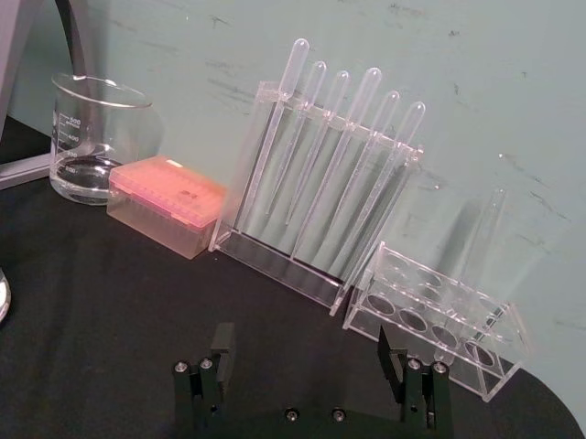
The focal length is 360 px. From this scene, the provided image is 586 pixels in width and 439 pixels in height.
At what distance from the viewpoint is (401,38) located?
1.085 ft

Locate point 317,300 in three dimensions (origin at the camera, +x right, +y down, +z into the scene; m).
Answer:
(0.028, 0.086, 0.386)

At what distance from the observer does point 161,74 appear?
0.42 m

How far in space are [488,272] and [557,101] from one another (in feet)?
0.58

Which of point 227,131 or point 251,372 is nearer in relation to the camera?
point 251,372

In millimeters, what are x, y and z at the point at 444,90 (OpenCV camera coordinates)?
(144, -122, 335)

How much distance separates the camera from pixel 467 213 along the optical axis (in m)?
0.37

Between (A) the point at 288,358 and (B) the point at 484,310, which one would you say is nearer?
(A) the point at 288,358

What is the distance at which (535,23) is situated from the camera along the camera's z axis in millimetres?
297

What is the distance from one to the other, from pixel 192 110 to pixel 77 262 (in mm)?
211

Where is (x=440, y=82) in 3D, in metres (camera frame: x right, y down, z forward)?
(0.140, -0.128, 0.334)

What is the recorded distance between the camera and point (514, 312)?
36.7 cm

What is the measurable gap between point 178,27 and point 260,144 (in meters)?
0.15

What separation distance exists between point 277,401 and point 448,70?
1.047 ft

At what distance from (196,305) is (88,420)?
0.12 m

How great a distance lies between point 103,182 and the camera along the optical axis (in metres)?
0.38

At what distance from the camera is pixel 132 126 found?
0.37 meters

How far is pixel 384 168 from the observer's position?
373 millimetres

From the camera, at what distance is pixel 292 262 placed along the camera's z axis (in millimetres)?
432

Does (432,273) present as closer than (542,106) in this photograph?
No

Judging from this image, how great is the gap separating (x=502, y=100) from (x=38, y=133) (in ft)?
1.85
